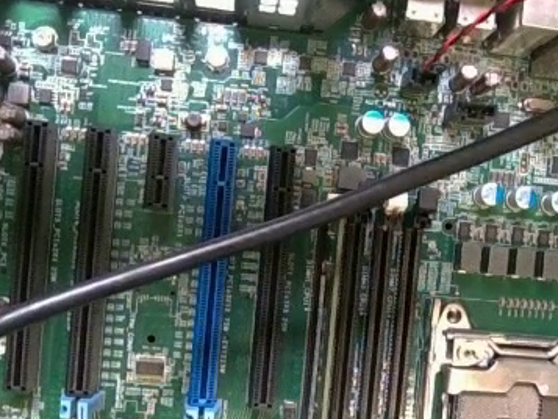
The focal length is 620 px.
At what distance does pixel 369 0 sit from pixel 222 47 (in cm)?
5.5

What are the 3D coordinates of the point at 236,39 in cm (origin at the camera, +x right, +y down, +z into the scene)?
(-1.5, -5.9, 22.4)

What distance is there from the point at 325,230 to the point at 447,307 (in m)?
0.053

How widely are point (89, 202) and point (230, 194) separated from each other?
4.6 centimetres

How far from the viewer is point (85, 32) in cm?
22.0

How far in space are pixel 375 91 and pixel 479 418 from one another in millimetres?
124

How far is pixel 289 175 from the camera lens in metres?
0.211

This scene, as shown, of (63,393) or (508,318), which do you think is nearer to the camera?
(63,393)

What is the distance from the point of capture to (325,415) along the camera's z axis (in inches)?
8.36

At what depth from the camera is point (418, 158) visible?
0.225 meters

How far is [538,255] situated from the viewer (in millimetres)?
221

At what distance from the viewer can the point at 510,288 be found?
0.733ft

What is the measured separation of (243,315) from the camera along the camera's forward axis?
0.215 m

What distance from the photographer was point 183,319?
0.215m

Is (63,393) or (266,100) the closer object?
(63,393)

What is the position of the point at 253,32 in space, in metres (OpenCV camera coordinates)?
(-0.009, -0.062, 0.225)

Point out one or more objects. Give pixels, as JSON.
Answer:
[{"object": "black cable", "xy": [268, 232]}]
